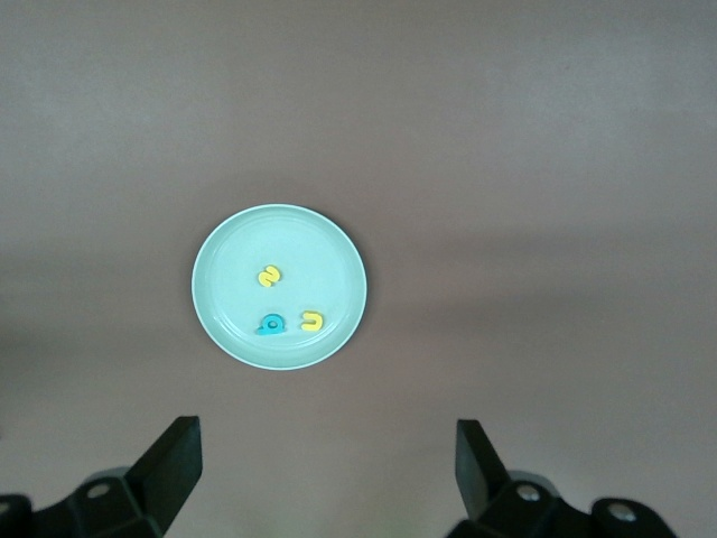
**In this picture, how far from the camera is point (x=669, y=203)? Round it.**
53 cm

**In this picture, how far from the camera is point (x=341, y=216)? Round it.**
51 cm

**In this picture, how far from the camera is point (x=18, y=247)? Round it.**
49 cm

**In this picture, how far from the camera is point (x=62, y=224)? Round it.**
49 cm

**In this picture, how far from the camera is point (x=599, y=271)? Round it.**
54 cm

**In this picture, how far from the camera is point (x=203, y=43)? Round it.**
45 cm

